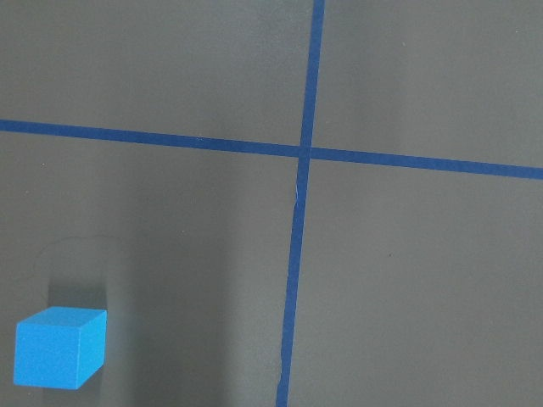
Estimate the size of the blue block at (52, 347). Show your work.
Physical size ≈ 6.9 cm
Edges: (15, 345), (104, 350)
Size in the image = √((104 - 15)² + (350 - 345)²) = 89 px
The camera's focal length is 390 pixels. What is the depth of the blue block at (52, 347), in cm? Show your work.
Distance = focal length × physical size / size in the image = 390 × 6.9 / 89 = 30.2 cm
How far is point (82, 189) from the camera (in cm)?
34.9
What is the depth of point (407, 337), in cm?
34.8
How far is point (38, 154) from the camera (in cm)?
34.9
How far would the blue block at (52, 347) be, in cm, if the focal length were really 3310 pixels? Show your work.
Distance = focal length × physical size / size in the image = 3310 × 6.9 / 89 = 256.6 cm
